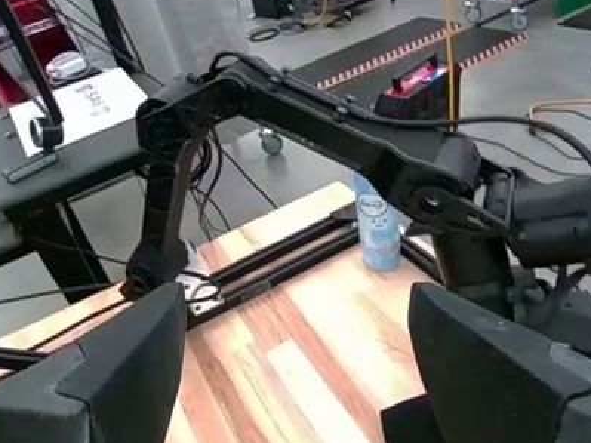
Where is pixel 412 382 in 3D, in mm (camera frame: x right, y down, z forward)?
(143, 199, 606)

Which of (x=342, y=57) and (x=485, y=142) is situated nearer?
(x=485, y=142)

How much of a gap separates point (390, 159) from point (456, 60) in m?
3.438

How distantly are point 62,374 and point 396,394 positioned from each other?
0.587 metres

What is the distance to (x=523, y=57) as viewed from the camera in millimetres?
3340

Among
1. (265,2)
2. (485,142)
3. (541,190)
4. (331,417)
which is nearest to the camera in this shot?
(541,190)

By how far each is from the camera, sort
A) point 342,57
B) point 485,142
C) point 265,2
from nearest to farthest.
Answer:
point 485,142
point 342,57
point 265,2

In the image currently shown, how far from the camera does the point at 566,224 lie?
0.364 metres

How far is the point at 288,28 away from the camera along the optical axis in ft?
15.420

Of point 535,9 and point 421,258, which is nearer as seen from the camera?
point 421,258

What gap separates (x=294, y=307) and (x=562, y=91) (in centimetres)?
280.9

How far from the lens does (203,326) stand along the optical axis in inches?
28.48

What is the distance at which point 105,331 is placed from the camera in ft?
0.249

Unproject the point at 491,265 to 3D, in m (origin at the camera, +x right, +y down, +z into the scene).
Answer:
(0.157, 0.036, 0.404)

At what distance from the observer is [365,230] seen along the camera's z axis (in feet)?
2.393

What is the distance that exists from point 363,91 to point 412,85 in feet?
3.380

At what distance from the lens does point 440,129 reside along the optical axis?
412 millimetres

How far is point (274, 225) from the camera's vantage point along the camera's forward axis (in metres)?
0.881

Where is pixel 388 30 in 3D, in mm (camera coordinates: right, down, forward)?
(780, -1622, 4166)

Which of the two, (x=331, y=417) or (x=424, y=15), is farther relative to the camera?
(x=424, y=15)

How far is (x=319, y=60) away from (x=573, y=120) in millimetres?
1943

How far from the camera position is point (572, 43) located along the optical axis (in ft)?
11.108

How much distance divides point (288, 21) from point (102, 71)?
4022 mm
